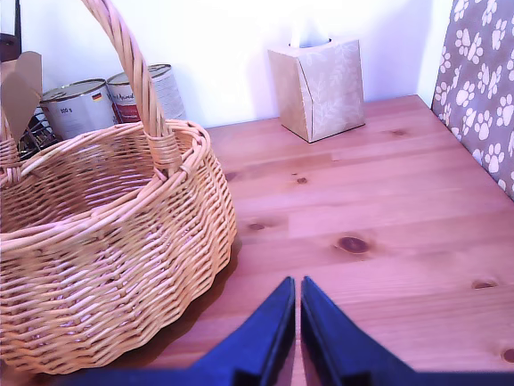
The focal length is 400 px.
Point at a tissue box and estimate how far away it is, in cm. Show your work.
Pixel: (320, 88)
Edges: (308, 17), (329, 136)
Size in pixels = sqrt((329 - 308)**2 + (136 - 17)**2) = 121 px
Real size ~ 16.7 cm
Depth = focal length * real size / size in pixels = 400 * 16.7 / 121 = 55.2 cm
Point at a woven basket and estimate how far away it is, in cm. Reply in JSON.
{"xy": [108, 229], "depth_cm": 24.0}
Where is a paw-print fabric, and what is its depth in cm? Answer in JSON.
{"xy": [511, 78], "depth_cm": 40.1}
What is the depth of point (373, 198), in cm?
43.5
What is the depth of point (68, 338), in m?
0.261
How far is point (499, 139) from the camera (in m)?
0.422
